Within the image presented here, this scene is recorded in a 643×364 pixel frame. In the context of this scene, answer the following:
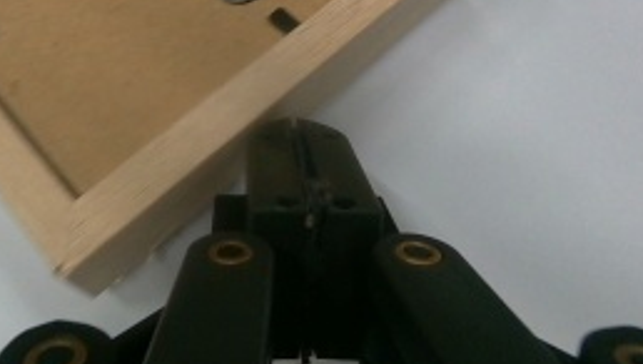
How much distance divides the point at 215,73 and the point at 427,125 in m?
0.060

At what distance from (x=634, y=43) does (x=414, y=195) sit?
8.6cm

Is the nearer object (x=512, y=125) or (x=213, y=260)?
(x=213, y=260)

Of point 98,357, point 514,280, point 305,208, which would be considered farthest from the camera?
point 514,280

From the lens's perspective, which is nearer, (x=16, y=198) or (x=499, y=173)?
(x=16, y=198)

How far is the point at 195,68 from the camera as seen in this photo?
142 mm

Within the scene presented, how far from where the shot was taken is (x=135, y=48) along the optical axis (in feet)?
0.463

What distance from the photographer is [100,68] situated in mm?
136

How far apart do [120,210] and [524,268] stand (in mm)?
101

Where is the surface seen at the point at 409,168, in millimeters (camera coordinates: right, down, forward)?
(23, -4, 150)

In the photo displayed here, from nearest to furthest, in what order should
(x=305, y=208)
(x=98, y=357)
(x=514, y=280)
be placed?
(x=98, y=357)
(x=305, y=208)
(x=514, y=280)

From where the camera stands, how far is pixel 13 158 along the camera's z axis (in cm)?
9.4

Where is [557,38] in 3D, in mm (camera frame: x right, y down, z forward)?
(69, -43, 170)

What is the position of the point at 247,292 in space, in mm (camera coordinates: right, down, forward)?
(-9, 13, 62)

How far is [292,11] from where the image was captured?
0.493 feet

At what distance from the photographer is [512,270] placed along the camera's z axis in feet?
0.473

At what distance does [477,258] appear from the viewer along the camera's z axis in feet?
0.473

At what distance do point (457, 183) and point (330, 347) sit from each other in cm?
8.1

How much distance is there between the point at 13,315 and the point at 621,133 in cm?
16.8

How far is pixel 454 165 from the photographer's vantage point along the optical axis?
0.498ft

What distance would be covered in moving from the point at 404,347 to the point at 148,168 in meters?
0.058

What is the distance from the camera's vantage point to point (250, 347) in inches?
2.14

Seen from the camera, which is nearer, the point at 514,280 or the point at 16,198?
the point at 16,198
